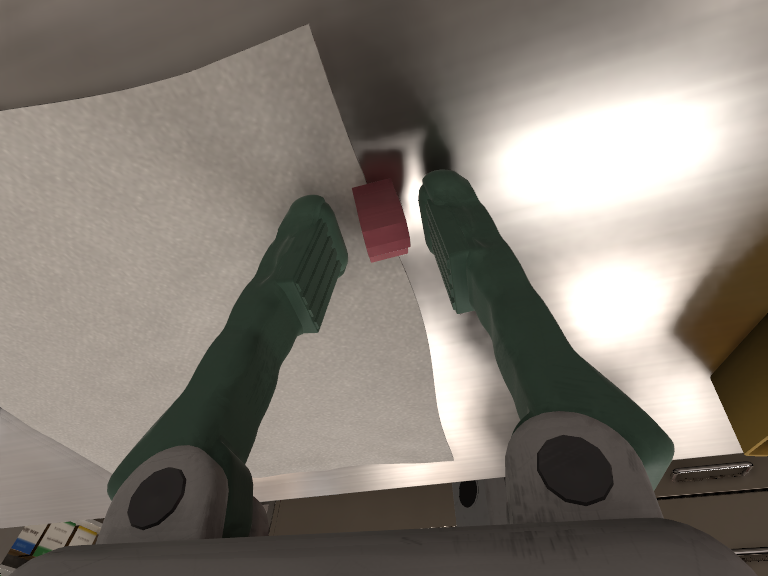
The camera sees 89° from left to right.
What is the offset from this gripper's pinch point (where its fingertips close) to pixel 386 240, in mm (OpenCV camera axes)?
(2, 8, -13)

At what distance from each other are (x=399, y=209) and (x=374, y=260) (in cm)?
2.5

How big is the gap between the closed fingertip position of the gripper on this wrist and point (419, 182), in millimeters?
20

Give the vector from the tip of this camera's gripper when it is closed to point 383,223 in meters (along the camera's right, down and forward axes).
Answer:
(0.001, 0.003, -0.014)

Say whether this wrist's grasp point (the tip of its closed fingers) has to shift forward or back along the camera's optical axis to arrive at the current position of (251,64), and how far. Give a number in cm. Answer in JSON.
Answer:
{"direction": "back", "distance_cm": 2.3}

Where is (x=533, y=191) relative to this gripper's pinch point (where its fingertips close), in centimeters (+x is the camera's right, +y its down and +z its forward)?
(5.3, -1.2, 0.3)

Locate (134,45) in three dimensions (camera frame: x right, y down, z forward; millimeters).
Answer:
(-70, -68, 110)

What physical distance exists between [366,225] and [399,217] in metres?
0.01

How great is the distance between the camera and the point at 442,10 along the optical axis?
0.338ft

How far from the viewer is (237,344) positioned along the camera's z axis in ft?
0.29

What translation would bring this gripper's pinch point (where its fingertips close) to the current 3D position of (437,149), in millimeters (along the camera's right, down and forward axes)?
(18, -23, -6)

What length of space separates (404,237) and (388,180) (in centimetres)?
2.6

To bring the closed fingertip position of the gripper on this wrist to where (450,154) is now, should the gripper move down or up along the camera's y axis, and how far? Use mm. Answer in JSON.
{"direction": "up", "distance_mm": 22}

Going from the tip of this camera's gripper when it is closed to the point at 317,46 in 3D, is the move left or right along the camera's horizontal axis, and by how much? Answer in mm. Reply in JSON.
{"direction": "left", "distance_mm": 18}

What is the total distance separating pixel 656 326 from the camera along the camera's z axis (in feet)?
0.59

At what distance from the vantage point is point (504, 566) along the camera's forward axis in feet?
0.12

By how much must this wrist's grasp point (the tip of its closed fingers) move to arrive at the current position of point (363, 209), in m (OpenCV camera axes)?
(-0.006, -0.003, -0.010)

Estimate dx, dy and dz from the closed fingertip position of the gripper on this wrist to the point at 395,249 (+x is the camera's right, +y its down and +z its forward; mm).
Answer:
(5, 10, -9)

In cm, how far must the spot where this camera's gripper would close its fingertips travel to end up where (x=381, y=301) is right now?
4.8

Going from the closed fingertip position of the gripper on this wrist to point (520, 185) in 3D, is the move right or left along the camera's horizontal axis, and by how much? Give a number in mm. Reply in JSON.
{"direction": "right", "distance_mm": 48}
